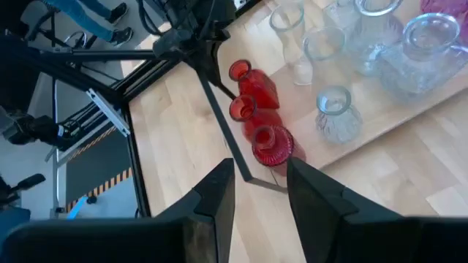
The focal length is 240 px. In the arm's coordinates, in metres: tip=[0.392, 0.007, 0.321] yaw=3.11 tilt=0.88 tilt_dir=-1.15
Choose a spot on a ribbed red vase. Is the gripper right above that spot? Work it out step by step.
Ribbed red vase: pixel (257, 86)
Going straight down, the gripper lands at: (336, 215)
Offset right in the picture ≈ -0.068 m
Offset up in the picture ≈ 0.175 m
Picture right, in the arm's axes = (cos(yaw), sin(yaw)) = (cos(3.11), sin(3.11)) = (-1.000, 0.032)
Picture up, in the arm's axes = (-sin(yaw), cos(yaw)) = (-0.032, -1.000)
Move = offset right × picture right + offset up × picture up = -0.068 × (-1.000, 0.032) + 0.175 × (-0.032, -1.000) = (0.062, -0.177) m
Goal = tip + move = (0.392, 0.007) + (0.062, -0.177) = (0.454, -0.170) m
Distance to move = √(0.062² + (-0.177)²) = 0.188 m
Lined up (within 0.02 m)? 0.188 ≥ 0.02, so no
